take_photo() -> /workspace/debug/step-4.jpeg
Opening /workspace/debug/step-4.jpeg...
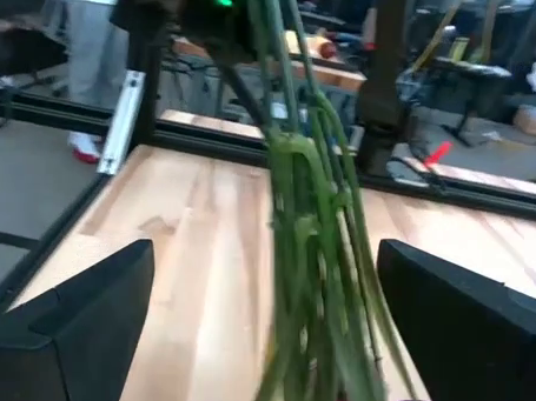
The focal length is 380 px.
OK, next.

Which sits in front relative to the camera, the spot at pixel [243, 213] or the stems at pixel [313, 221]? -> The stems at pixel [313, 221].
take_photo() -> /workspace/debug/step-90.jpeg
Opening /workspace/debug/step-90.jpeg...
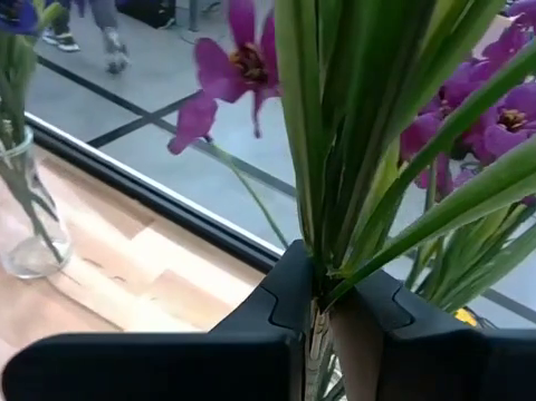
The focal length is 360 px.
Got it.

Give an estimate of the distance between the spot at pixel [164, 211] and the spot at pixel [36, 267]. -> 0.136 m.
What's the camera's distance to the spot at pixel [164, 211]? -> 0.437 m.
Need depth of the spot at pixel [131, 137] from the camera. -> 1.951 m.
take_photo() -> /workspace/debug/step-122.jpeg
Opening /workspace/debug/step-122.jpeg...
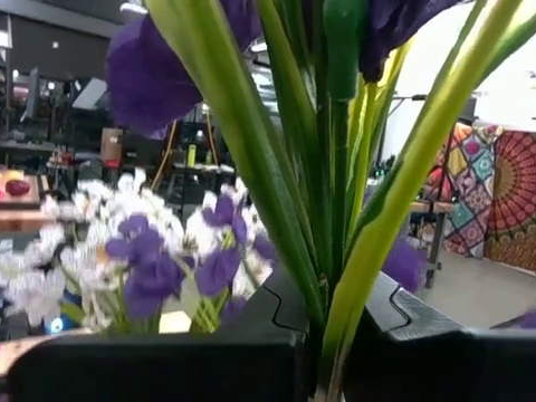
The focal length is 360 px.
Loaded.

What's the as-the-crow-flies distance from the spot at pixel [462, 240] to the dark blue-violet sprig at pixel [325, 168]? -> 5.444 m.
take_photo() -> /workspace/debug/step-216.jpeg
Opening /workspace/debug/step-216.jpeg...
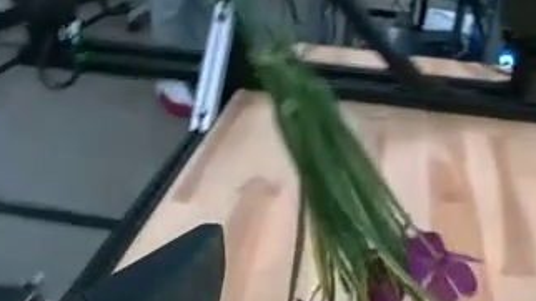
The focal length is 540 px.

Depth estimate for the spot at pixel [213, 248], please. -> 0.100 m.
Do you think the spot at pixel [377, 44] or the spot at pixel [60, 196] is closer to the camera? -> The spot at pixel [377, 44].
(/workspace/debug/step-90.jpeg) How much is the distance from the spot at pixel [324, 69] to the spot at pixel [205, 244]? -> 0.367 m.
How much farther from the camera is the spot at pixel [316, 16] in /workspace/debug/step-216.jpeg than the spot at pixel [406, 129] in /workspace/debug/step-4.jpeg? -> 1.148 m.
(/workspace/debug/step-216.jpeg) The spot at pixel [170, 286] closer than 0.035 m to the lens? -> No.
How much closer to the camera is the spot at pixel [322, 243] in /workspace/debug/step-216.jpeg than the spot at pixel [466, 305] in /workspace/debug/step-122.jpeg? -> 2.883 m.
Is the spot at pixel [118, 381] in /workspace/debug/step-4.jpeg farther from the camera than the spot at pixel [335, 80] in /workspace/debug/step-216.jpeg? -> No.
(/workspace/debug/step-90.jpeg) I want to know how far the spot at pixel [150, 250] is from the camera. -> 0.402 m.
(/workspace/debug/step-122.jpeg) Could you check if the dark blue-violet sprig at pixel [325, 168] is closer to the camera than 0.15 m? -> Yes.
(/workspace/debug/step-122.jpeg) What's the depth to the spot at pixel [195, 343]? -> 0.035 m.
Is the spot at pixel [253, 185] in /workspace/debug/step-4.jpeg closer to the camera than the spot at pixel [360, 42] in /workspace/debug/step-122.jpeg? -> No.
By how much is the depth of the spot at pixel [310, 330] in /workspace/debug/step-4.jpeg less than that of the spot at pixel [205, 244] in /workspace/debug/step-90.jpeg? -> 0.315 m.
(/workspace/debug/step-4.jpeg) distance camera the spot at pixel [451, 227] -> 0.555 m.
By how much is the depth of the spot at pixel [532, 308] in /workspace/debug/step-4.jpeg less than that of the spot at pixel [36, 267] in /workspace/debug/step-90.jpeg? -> 0.287 m.
